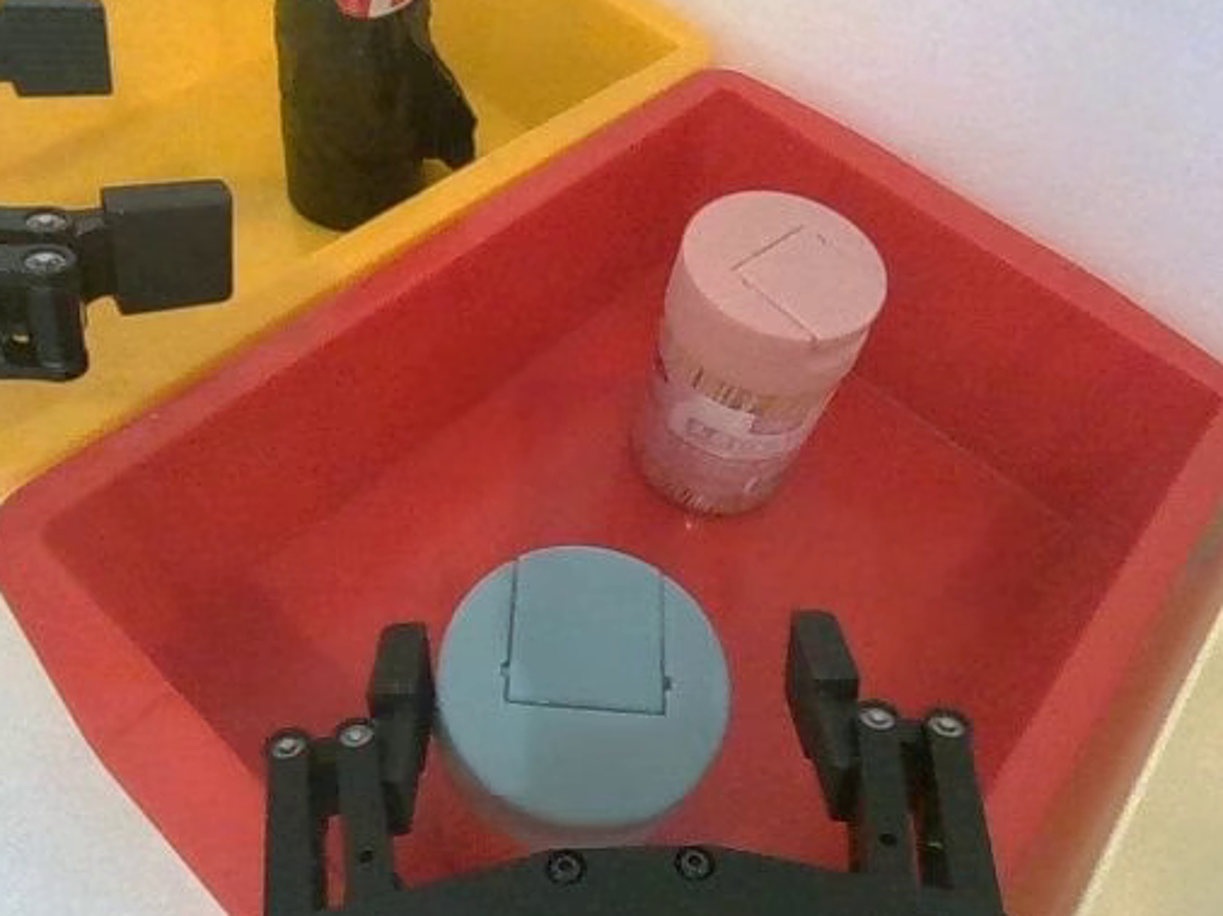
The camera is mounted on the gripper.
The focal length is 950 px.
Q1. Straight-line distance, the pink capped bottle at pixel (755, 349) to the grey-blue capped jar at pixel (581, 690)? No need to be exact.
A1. around 9 cm

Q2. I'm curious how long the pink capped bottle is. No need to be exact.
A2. around 9 cm

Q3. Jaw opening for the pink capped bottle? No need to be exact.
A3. around 5 cm

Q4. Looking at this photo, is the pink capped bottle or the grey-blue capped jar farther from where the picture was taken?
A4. the pink capped bottle

